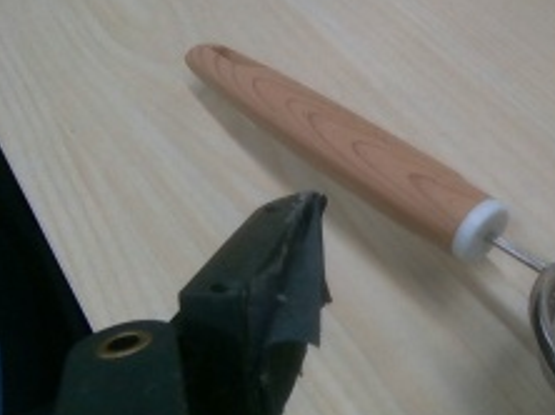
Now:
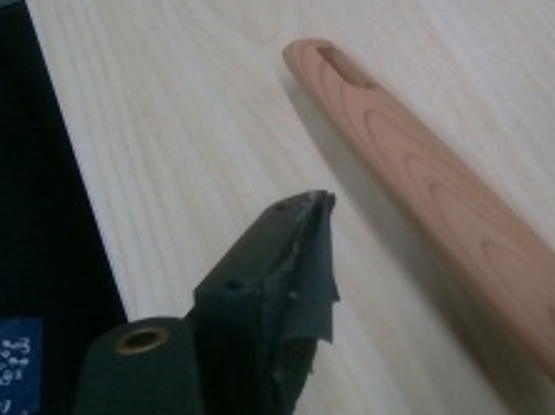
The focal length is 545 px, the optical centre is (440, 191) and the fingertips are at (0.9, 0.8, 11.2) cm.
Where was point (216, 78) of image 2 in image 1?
[133, 95]
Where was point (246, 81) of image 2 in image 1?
[159, 92]
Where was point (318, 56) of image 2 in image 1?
[213, 53]
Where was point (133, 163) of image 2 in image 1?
[67, 170]
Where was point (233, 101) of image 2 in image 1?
[150, 108]
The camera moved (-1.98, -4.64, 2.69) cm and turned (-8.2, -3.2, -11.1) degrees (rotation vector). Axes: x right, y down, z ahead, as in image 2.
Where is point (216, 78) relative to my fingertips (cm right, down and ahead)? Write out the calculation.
In image 1: (133, 95)
Lens distortion: small
With the camera's turn undone = (133, 95) rotated by (8.2, 3.2, 11.1) degrees = (191, -40)
Parallax in y = -40 - 78 = -118 px
Pixels from centre = -40 - 191 = -231 px
Depth = (focal length × move down - pixels from centre × move ahead) / parallax = (545 × (-4.64) - (-231) × 2.69) / (-118) = (-2528.8 - (-621.39)) / (-118) = -1907.41 / (-118) = 16.2 cm
Right of the camera = (x - centre x) × depth / focal length = (216 - 440) × 16.2 / 545 = -6.7 cm
Down from the camera = (y - centre y) × depth / focal length = (78 - 191) × 16.2 / 545 = -3.4 cm
Offset = (right, down, depth) - fingertips = (-6.7, -3.4, 16.2) - (0.9, 0.8, 11.2) = (-7.6, -4.2, 5.0) cm
If I closed now, would that point be between the fingertips? no
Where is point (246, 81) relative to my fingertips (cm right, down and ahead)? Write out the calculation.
In image 1: (159, 92)
Lens distortion: small
With the camera's turn undone = (159, 92) rotated by (8.2, 3.2, 11.1) degrees = (217, -38)
Parallax in y = -38 - 81 = -119 px
Pixels from centre = -38 - 191 = -229 px
Depth = (focal length × move down - pixels from centre × move ahead) / parallax = (545 × (-4.64) - (-229) × 2.69) / (-119) = (-2528.8 - (-616.01)) / (-119) = -1912.79 / (-119) = 16.1 cm
Right of the camera = (x - centre x) × depth / focal length = (246 - 440) × 16.1 / 545 = -5.7 cm
Down from the camera = (y - centre y) × depth / focal length = (81 - 191) × 16.1 / 545 = -3.2 cm
Offset = (right, down, depth) - fingertips = (-5.7, -3.2, 16.1) - (0.9, 0.8, 11.2) = (-6.6, -4.0, 4.9) cm
If I closed now, would that point be between the fingertips? no
